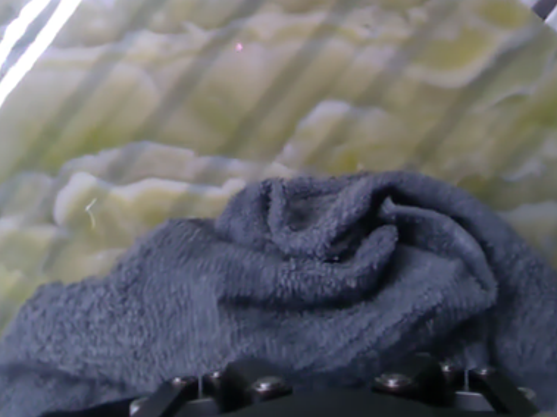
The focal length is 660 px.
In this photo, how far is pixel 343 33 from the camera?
13.37 inches

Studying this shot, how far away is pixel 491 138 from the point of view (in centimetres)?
33.1

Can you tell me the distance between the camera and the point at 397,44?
33.5 cm

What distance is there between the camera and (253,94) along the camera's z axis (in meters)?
0.350

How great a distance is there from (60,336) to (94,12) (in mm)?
174

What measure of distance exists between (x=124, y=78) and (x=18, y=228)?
10.0 cm

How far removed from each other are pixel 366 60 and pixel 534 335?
16.0cm

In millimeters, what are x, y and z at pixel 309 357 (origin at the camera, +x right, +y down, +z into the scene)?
(12, 58, 262)

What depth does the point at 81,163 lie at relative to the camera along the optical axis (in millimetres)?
369

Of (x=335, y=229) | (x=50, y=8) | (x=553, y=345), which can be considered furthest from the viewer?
(x=50, y=8)

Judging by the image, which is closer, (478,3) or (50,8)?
(478,3)

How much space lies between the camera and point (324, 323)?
0.886 feet

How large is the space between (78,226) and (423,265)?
191mm

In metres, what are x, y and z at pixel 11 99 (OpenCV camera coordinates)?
(-0.143, -0.059, 0.372)

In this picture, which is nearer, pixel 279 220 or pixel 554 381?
pixel 279 220

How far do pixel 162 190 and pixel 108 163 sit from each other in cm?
3.3

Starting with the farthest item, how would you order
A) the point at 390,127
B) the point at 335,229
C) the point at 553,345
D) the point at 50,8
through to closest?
the point at 50,8, the point at 390,127, the point at 553,345, the point at 335,229

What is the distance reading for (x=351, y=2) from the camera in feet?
1.108

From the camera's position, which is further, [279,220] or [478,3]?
[478,3]

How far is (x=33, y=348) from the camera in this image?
0.294 m

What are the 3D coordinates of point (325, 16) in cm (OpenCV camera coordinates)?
(2.4, -10.0, 34.1)

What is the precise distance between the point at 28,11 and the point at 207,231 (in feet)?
0.554

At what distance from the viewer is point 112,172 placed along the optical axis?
366 millimetres
